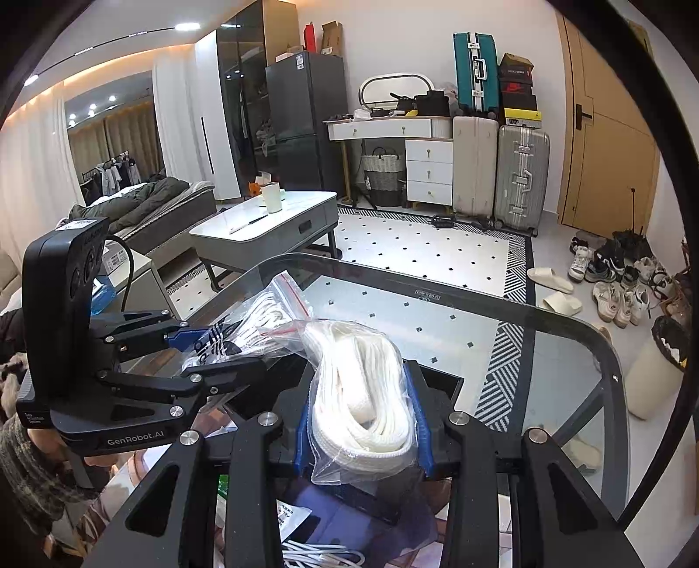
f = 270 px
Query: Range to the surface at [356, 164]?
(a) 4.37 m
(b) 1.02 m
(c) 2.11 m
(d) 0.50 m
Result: c
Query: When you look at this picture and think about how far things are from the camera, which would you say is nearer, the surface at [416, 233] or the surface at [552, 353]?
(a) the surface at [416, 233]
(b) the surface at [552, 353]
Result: b
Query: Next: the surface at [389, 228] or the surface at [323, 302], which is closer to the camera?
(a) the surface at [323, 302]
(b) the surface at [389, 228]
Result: a
